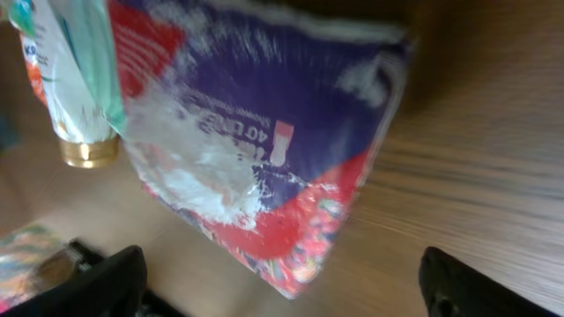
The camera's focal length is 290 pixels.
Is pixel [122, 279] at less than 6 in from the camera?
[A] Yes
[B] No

[A] Yes

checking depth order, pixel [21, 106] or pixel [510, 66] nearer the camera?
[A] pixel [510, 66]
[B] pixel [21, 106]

[A] pixel [510, 66]

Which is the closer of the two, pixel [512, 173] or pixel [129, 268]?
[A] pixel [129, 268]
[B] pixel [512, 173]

[A] pixel [129, 268]

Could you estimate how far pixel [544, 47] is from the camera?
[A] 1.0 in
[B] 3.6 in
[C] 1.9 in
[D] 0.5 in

[B] 3.6 in

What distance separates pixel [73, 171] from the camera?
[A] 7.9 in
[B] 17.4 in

[B] 17.4 in

